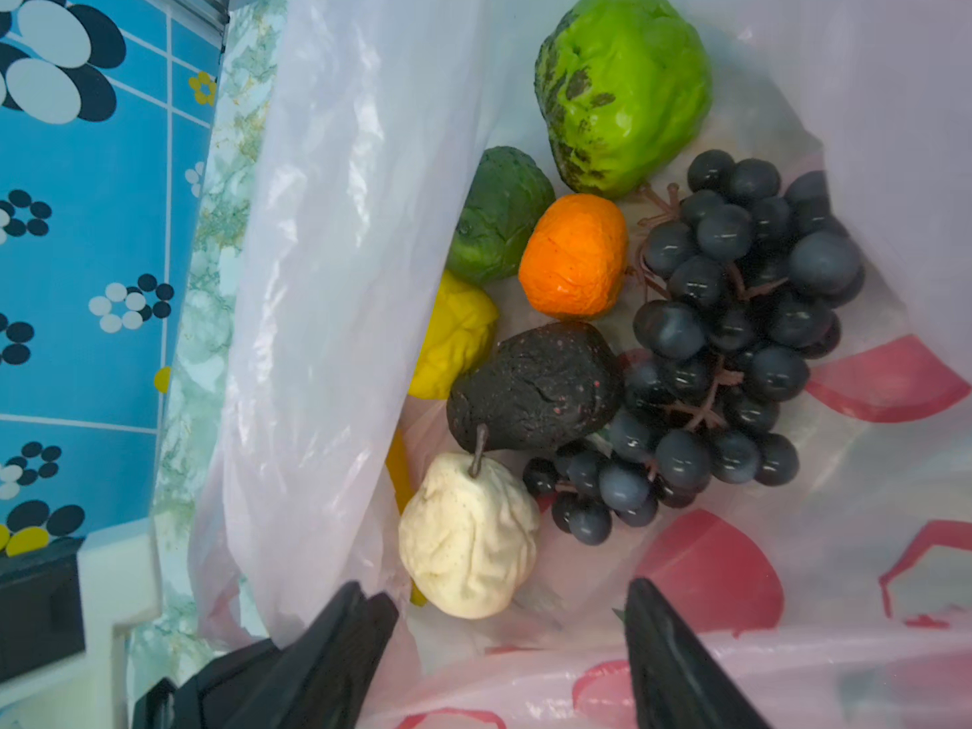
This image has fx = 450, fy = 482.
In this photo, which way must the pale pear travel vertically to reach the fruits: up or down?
Up.
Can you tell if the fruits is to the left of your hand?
No.
